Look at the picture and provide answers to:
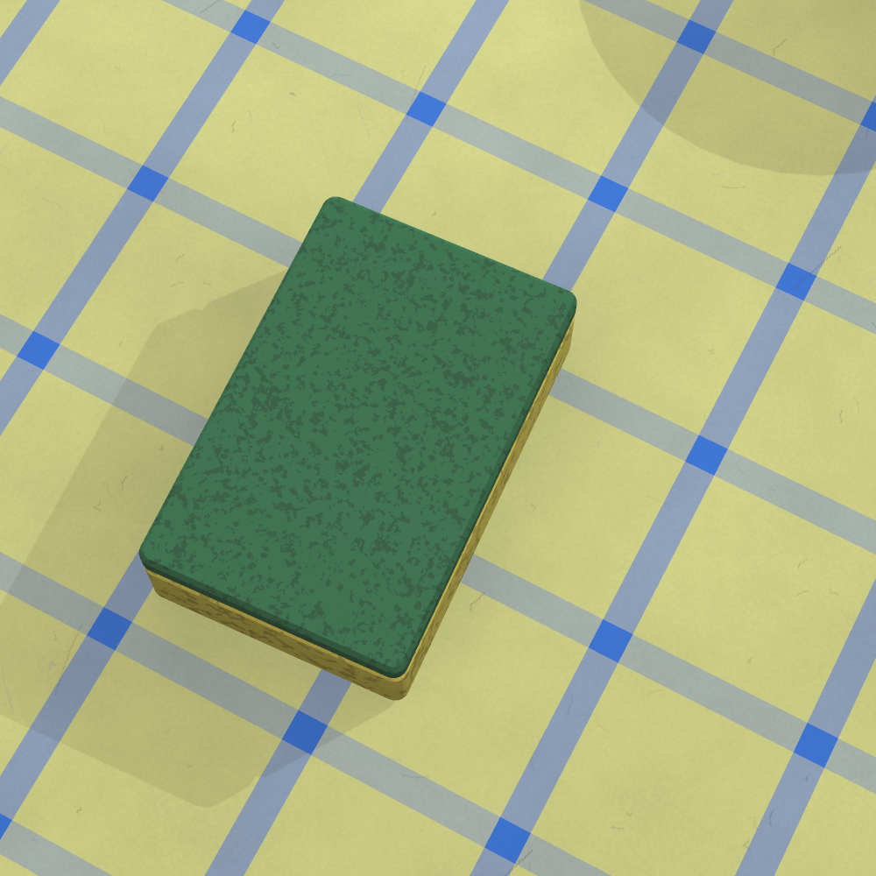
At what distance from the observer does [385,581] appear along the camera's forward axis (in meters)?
0.40

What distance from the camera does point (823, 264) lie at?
45.7cm

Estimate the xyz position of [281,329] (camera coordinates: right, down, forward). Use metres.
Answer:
(-0.033, -0.023, 0.423)

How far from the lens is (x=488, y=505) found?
420 mm

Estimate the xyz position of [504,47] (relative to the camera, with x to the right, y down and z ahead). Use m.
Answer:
(0.016, -0.093, 0.478)

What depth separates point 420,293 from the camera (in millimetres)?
426

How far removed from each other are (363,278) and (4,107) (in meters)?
0.11

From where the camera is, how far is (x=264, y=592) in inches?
15.84

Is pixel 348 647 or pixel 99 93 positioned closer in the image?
pixel 348 647

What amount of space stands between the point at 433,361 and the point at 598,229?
6.4 cm

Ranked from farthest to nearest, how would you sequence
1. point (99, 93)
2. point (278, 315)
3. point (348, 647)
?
point (99, 93) → point (278, 315) → point (348, 647)

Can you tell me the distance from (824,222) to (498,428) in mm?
101

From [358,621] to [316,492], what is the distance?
0.094ft

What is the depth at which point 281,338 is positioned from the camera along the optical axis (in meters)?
0.42

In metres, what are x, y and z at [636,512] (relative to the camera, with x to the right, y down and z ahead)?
(0.043, 0.016, 0.436)

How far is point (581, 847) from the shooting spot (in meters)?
0.41

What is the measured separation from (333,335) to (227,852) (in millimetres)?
109

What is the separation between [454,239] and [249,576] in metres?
0.10

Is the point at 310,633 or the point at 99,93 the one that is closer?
the point at 310,633

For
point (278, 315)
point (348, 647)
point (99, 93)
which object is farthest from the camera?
point (99, 93)

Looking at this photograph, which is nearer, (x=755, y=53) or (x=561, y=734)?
(x=561, y=734)

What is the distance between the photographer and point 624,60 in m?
0.48

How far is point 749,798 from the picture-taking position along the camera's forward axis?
1.358ft
